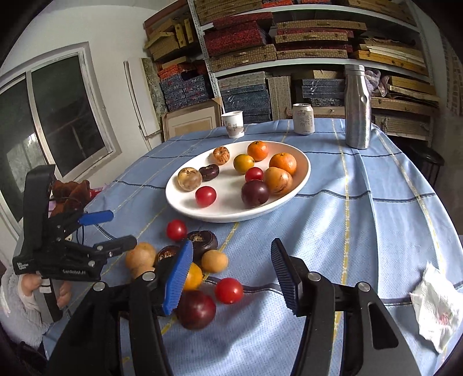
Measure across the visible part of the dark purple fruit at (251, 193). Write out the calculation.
Physical size ≈ 3.9 cm
Endpoints: (241, 199), (267, 186)
Size in the image = sqrt((267 - 241)^2 + (199 - 186)^2) = 29 px
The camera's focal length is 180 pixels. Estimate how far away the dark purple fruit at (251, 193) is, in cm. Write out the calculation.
Depth = focal length * physical size / size in the image = 180 * 3.9 / 29 = 24.2 cm
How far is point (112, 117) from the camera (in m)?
1.137
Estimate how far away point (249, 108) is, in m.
1.325
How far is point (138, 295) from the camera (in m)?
0.061
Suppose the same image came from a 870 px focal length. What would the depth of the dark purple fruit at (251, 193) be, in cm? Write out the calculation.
Depth = focal length * physical size / size in the image = 870 * 3.9 / 29 = 117.0 cm
